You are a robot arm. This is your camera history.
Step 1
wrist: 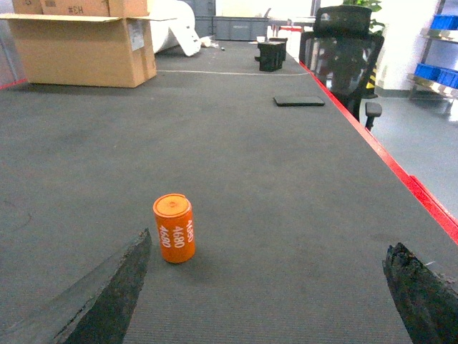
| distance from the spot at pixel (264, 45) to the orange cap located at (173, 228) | 1.344 m |
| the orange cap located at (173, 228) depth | 0.341 m |
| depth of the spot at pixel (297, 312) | 0.322 m |
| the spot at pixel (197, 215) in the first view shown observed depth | 0.465 m |
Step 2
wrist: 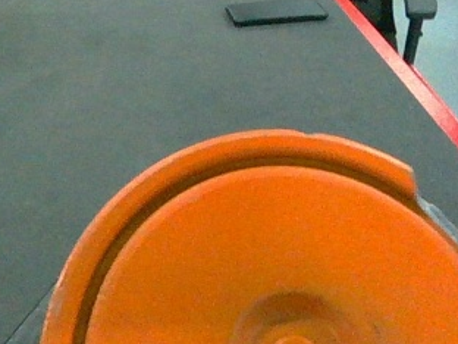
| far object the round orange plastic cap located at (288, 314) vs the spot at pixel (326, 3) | the spot at pixel (326, 3) |
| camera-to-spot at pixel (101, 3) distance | 1.097 m |
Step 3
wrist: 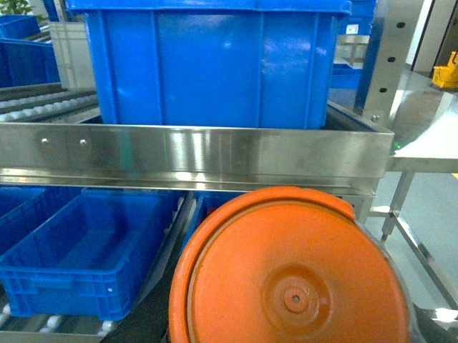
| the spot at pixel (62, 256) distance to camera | 0.948 m |
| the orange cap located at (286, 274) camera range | 0.071 m |
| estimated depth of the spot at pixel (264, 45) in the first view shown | 1.447 m |
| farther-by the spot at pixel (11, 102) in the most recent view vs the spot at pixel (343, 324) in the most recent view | 0.716 m |
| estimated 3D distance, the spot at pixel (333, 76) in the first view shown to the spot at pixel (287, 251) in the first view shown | 1.696 m |
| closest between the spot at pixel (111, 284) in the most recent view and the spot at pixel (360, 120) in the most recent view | the spot at pixel (360, 120) in the most recent view |
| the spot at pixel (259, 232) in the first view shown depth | 0.433 m |
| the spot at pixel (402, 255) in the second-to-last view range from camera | 0.072 m |
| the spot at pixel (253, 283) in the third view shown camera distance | 0.070 m |
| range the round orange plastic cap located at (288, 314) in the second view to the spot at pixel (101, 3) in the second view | 1.107 m |
